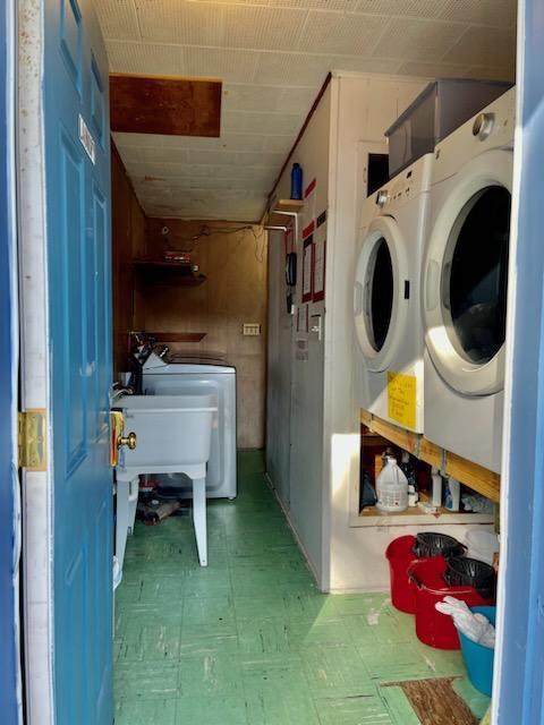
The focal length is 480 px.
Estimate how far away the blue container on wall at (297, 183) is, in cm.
273.8
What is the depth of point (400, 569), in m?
2.102
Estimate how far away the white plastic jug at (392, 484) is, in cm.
226.2
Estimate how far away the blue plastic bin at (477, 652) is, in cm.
160.4
